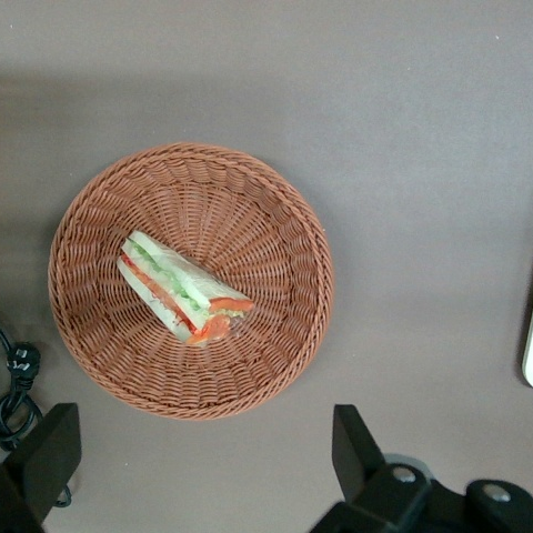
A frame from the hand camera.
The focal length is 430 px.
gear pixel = Not visible
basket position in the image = (83,322)
